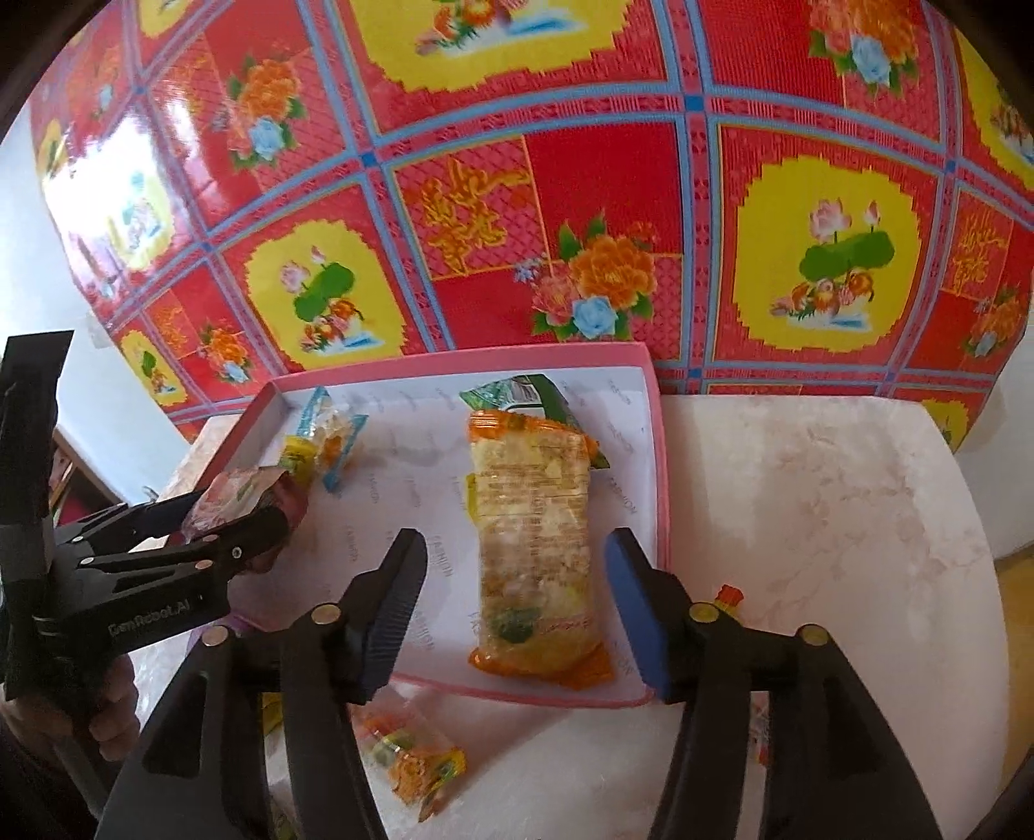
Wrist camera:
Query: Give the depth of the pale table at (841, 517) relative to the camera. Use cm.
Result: 13.5
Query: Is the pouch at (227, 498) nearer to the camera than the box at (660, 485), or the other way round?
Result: box
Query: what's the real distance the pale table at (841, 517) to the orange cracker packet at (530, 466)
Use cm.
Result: 14.6
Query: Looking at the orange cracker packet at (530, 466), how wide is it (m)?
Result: 0.038
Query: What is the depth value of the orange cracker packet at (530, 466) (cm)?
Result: 14.7
